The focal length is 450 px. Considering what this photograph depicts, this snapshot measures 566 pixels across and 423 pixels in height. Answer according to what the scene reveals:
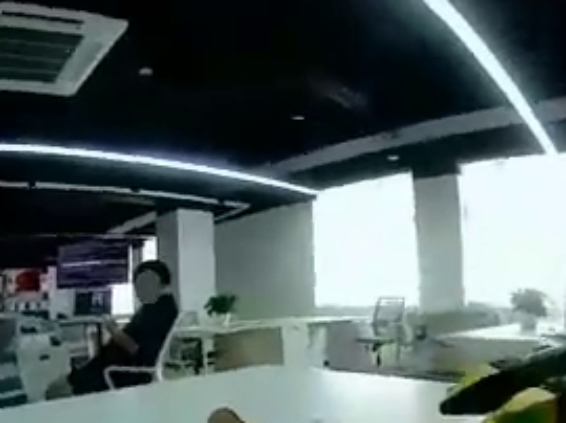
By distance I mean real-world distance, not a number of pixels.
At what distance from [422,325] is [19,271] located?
16.291 ft

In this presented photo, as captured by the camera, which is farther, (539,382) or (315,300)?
(315,300)

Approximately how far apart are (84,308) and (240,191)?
3.130 m

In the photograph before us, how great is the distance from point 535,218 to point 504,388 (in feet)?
14.424

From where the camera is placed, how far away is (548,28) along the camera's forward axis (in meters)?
2.440

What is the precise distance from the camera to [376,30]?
2.744m

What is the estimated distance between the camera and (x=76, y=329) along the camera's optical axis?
3.231 meters

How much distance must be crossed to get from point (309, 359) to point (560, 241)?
283.6 cm

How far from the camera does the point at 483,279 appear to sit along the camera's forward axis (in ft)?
13.733

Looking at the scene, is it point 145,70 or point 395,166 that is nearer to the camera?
point 145,70

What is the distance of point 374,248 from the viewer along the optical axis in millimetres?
5063

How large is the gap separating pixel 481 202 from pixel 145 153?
3.395 meters

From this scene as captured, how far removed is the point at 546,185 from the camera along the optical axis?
3926mm

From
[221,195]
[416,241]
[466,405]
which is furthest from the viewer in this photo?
[221,195]

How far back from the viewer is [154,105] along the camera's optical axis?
3475 mm

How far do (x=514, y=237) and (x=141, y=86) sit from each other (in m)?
3.639

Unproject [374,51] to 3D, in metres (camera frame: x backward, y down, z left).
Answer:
(-3.004, -1.189, -0.630)

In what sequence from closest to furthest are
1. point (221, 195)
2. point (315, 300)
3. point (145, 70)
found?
1. point (145, 70)
2. point (315, 300)
3. point (221, 195)

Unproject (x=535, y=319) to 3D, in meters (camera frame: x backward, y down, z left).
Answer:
(-2.908, 0.682, -1.924)

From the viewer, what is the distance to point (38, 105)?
9.895 ft

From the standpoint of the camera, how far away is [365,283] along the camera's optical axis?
502.0cm

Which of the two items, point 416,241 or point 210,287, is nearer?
point 416,241

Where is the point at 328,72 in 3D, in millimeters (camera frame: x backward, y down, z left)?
(-3279, -1090, -335)
